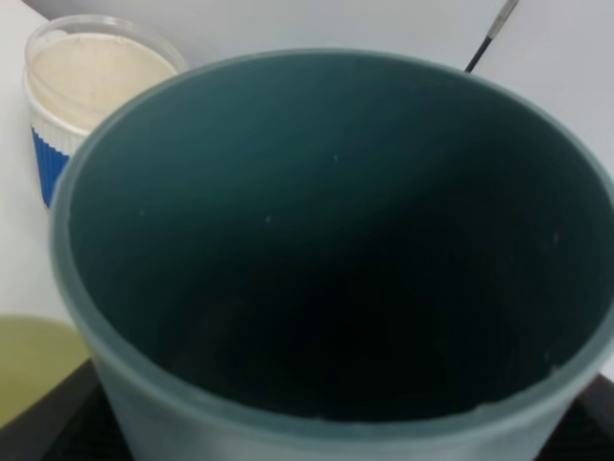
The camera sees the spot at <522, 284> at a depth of 0.102 m.
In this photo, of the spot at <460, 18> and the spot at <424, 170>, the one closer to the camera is the spot at <424, 170>.
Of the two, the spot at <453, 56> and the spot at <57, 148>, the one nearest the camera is the spot at <57, 148>.
